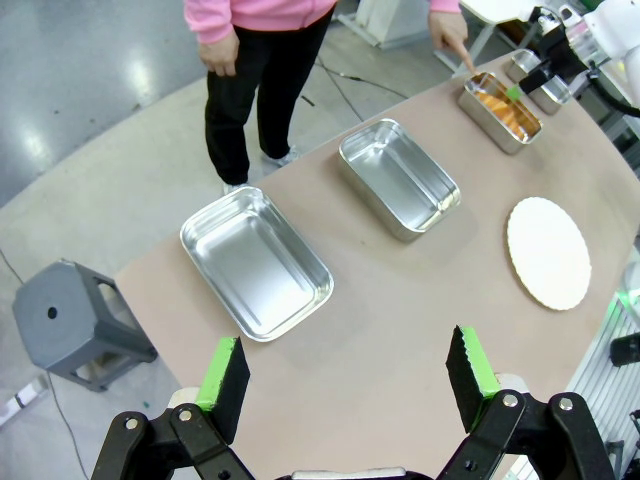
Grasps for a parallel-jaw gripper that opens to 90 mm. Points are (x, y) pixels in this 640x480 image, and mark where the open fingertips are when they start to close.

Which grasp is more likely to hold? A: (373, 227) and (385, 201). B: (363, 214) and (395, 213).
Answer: A

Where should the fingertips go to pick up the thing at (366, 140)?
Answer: [[333, 141], [367, 162]]

